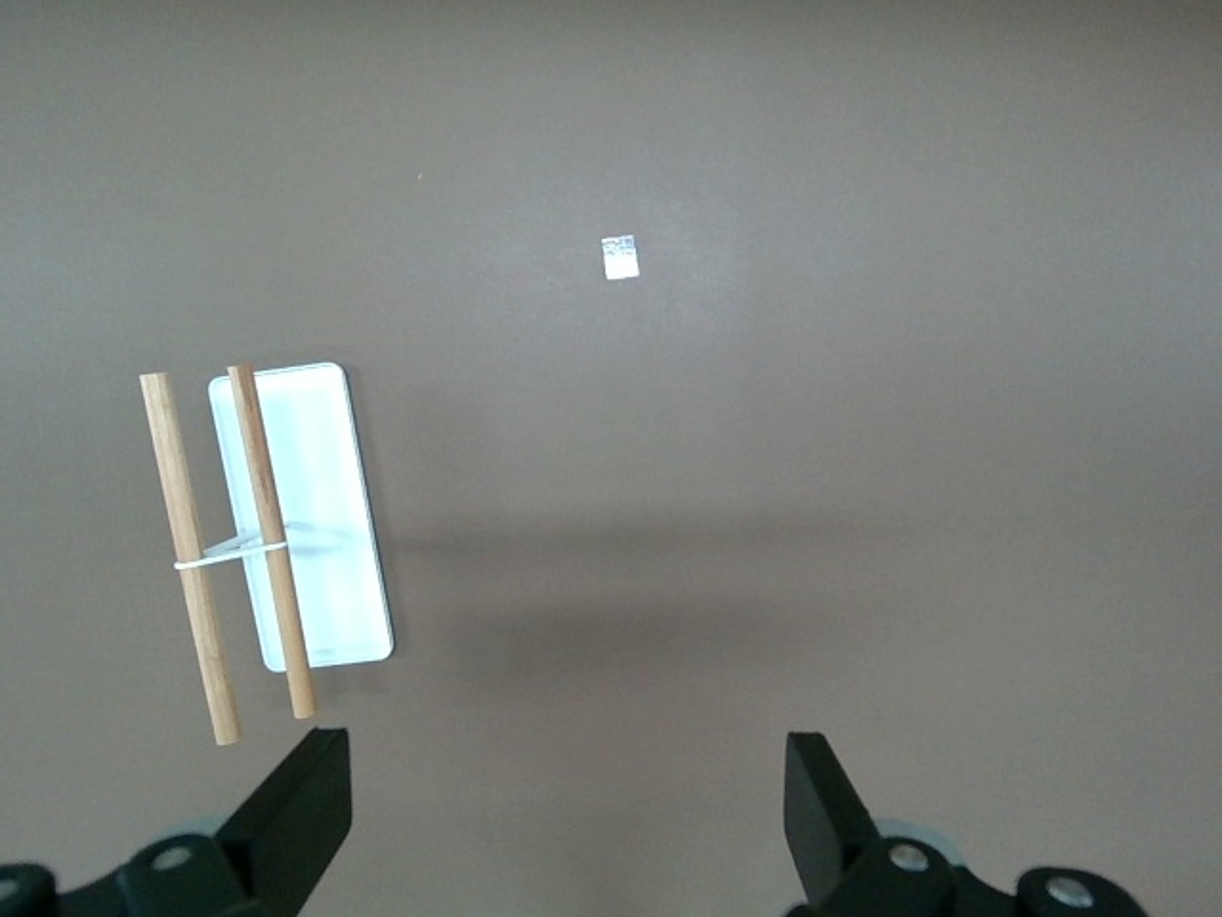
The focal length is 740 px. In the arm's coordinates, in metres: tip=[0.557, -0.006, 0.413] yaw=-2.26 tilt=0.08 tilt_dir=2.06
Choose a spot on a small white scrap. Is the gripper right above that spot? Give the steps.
Small white scrap: at (621, 266)
Going straight down, the gripper lands at: (620, 460)
Offset right in the image: about 0.003 m
Offset up in the image: about 0.147 m
Image right, in the arm's axes = (cos(yaw), sin(yaw)) = (cos(-2.26), sin(-2.26)) = (-0.636, -0.772)
Image up, in the arm's axes = (-sin(yaw), cos(yaw)) = (0.772, -0.636)
Move = offset right * image right + offset up * image up = 0.003 * (-0.636, -0.772) + 0.147 * (0.772, -0.636) = (0.112, -0.096) m
Target = tip + move = (0.557, -0.006) + (0.112, -0.096) = (0.669, -0.102) m
Distance to move = sqrt(0.112^2 + (-0.096)^2) = 0.148 m
Lined up (within 0.02 m)? 0.148 >= 0.02, so no
